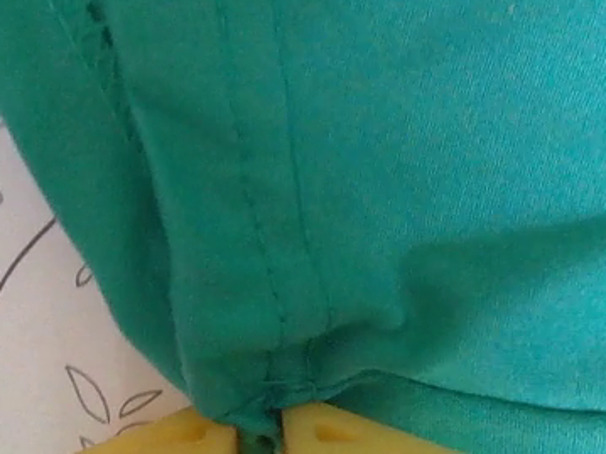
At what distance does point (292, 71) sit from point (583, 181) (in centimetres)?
3.9

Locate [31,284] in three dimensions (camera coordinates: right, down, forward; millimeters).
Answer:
(-39, 8, 92)

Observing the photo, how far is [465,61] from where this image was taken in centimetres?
8.1

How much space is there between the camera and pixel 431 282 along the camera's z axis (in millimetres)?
89

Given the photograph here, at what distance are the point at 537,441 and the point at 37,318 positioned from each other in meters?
0.073

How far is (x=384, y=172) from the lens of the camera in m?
0.085

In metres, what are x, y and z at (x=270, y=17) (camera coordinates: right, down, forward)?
(-0.004, -0.026, 0.079)

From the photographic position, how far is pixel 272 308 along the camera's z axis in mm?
86

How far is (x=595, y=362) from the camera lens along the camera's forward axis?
0.297 ft

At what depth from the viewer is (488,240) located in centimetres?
8.7

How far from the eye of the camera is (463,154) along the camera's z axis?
84 mm

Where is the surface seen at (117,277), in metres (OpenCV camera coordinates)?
(-0.025, 0.007, 0.087)

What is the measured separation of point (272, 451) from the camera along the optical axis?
0.091 metres

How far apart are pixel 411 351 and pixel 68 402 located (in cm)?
5.1

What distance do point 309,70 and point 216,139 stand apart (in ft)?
0.047

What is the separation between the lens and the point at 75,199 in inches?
3.31
